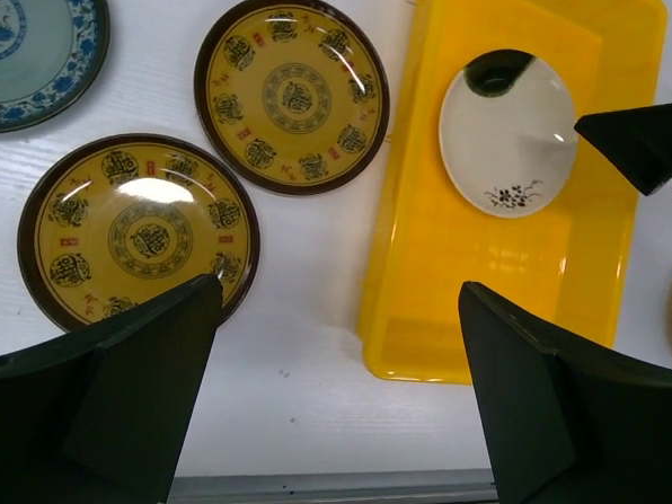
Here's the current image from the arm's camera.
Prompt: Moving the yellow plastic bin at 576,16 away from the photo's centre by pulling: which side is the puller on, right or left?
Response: right

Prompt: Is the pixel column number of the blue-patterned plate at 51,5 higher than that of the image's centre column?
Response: no

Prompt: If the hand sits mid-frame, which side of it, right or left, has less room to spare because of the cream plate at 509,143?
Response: right

